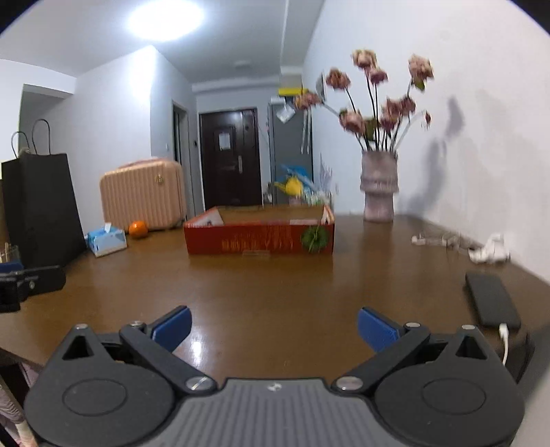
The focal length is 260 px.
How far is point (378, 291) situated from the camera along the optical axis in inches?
14.37

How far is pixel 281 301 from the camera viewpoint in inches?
14.22

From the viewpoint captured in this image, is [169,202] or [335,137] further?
[335,137]

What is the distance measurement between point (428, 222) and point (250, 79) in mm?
4621

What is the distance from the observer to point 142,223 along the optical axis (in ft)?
2.412

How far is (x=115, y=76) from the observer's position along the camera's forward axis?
2.245 m

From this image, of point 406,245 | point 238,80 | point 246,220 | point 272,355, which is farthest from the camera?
point 238,80

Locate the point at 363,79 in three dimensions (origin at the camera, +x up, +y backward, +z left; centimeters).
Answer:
(98.4, -119.3, -51.0)

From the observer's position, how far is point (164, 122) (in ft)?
9.665

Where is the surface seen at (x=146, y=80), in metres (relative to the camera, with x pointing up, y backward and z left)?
(2.059, -2.328, 1.590)

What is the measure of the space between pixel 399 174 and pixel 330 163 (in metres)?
1.371

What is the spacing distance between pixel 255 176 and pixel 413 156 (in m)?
4.295

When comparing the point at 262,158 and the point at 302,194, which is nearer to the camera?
the point at 302,194

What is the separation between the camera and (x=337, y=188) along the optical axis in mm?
2110

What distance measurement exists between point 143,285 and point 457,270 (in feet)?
1.943

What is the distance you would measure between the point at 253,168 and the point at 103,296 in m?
4.778

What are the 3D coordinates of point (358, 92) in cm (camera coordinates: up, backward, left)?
(97.5, -132.4, -51.0)

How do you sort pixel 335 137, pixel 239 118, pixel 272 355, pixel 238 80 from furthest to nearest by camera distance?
pixel 239 118 > pixel 238 80 > pixel 335 137 > pixel 272 355

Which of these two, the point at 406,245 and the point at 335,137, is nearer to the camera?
the point at 406,245

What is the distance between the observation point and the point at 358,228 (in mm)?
713

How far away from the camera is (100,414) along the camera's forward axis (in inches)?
1.44

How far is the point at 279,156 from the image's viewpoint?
316.9cm

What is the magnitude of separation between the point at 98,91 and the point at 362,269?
3.758 metres
